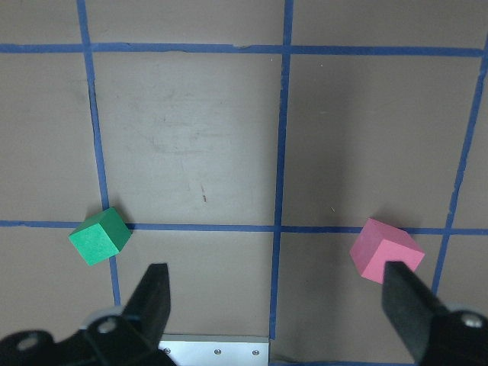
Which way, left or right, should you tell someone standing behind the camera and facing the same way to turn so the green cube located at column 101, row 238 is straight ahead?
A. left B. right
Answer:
A
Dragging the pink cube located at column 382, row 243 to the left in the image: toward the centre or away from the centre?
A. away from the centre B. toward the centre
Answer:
B
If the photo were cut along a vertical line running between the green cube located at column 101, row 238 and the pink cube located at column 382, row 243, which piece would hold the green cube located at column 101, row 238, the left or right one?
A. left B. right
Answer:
A
